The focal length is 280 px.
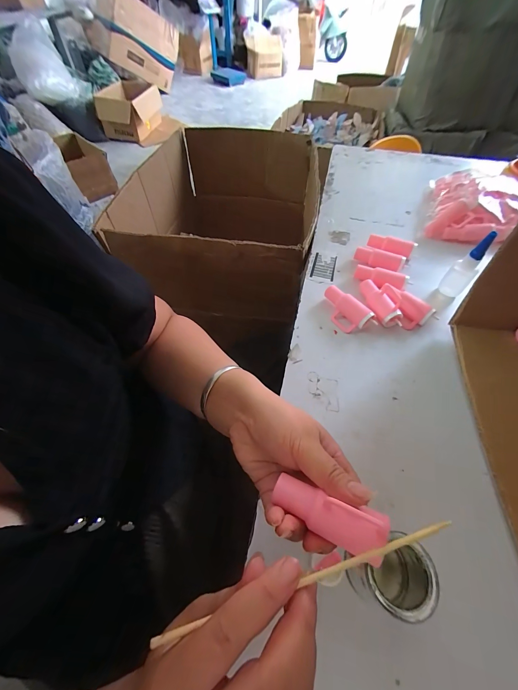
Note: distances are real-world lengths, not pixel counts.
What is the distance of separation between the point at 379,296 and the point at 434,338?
3.77 inches

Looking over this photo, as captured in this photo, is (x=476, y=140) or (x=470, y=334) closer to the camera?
(x=470, y=334)

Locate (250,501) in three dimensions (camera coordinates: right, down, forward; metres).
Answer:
(-0.011, 0.203, 0.355)

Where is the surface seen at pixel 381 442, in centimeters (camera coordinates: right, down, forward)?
(14.2, 11.3, 31.6)

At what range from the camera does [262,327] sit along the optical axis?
0.66 meters

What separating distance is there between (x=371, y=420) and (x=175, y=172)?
86.4cm

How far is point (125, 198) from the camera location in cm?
65.2

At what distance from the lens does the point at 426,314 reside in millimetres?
399

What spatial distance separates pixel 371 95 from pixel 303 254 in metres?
1.75

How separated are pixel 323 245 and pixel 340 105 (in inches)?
66.87

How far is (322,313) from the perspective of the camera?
1.392 ft

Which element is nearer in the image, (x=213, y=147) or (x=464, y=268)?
(x=464, y=268)

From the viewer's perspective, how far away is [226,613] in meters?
0.13

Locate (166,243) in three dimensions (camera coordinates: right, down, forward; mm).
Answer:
(-173, -190, 519)

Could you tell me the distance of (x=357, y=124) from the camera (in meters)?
1.52

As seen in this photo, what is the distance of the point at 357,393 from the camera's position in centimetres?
35.1

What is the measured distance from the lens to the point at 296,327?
412mm

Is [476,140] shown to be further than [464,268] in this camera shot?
Yes

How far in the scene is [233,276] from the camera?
56.2cm

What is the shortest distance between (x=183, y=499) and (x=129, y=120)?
112.12 inches

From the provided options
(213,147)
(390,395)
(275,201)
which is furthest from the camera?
(275,201)

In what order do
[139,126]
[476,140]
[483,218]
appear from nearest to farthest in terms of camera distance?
[483,218], [476,140], [139,126]

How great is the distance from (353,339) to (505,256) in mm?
200
